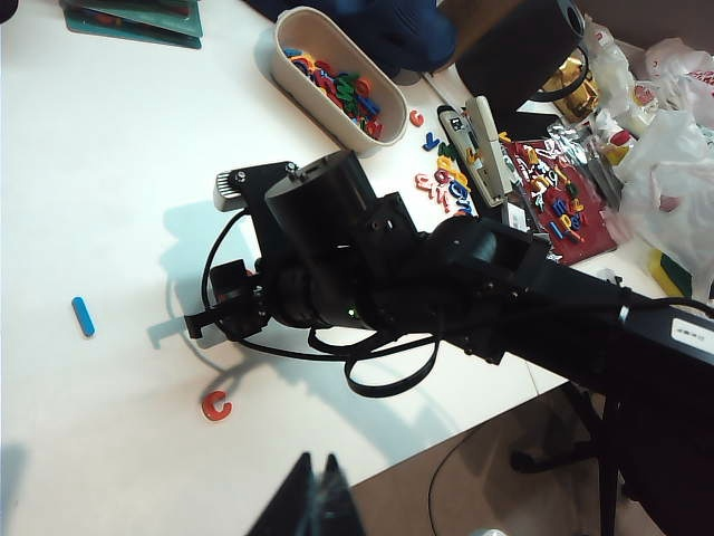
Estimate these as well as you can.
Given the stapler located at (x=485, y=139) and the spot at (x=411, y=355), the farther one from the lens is the stapler located at (x=485, y=139).
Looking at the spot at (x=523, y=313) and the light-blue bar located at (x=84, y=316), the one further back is the light-blue bar located at (x=84, y=316).
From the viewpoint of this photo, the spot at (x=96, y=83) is 47.1 cm away.
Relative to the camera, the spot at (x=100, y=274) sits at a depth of 41.6 cm.
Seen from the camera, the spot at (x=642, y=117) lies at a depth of 108.0 cm.
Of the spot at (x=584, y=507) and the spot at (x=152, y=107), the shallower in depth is the spot at (x=152, y=107).
